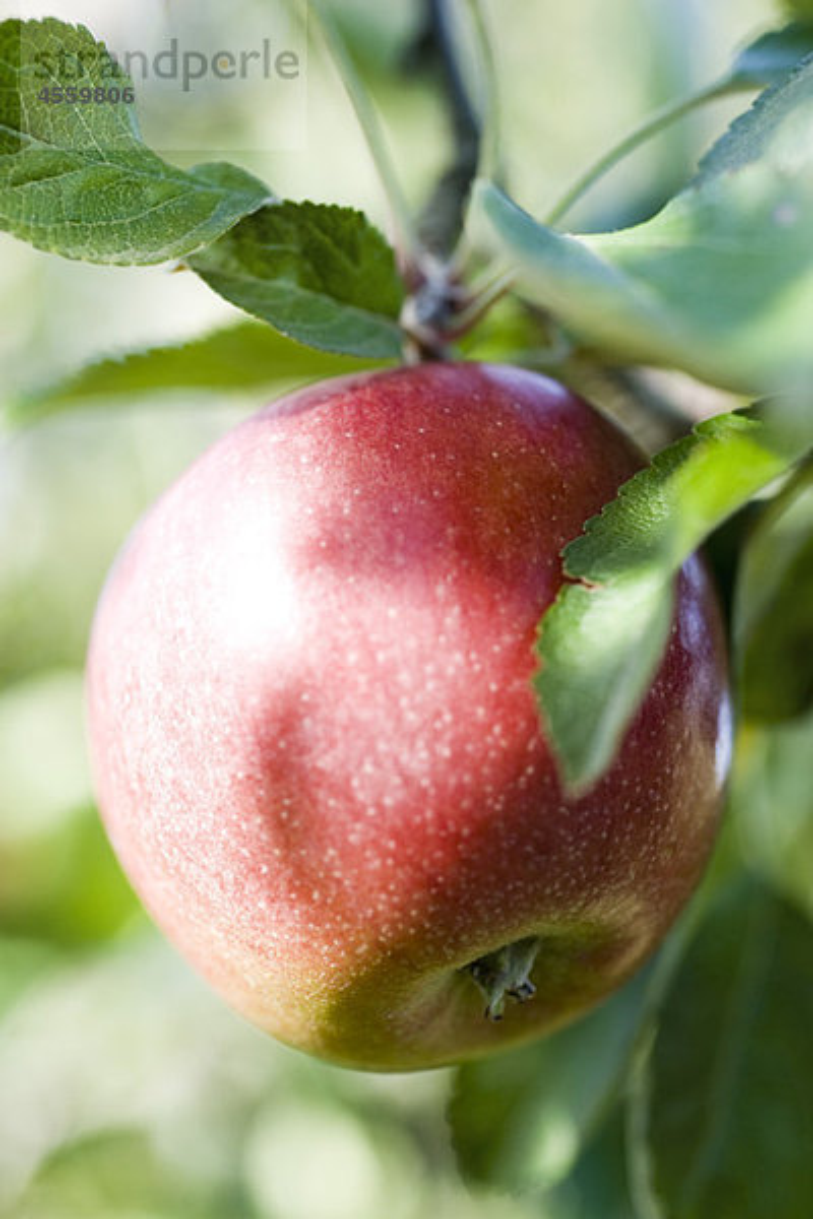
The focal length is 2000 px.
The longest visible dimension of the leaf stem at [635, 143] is 31 mm.
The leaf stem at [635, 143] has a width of 2 mm.
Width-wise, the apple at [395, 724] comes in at 73 mm.
